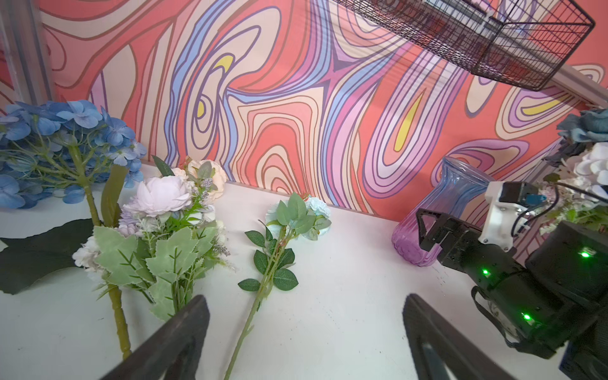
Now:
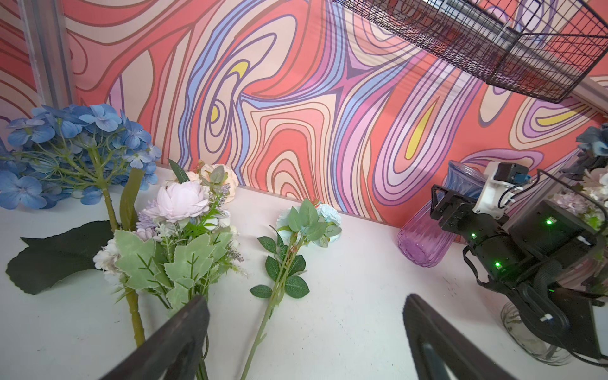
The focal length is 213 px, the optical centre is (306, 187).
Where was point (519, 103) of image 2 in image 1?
[505, 93]
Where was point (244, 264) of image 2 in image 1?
[231, 259]
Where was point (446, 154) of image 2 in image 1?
[434, 145]
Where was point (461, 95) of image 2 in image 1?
[447, 86]
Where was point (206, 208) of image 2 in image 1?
[188, 202]
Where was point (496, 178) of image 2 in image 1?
moved
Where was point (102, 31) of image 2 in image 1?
[80, 26]
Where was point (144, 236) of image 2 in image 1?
[126, 232]
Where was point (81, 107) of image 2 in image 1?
[59, 104]
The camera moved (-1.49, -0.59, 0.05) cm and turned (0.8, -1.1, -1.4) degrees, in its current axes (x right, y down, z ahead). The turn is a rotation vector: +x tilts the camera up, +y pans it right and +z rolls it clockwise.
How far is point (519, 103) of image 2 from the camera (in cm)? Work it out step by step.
Match in image 1: (505, 93)
Lens distortion: small, but non-square pixels can throw off triangulation
Estimated depth ≈ 51.8 cm
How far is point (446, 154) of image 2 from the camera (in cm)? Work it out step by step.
Match in image 1: (434, 145)
Lens distortion: small
Corrected for the turn = (434, 145) rotated by (-0.8, 1.1, 1.4) degrees = (440, 151)
Parallax in x = 440 - 446 = -6 px, too small to triangulate
Estimated depth ≈ 56.5 cm
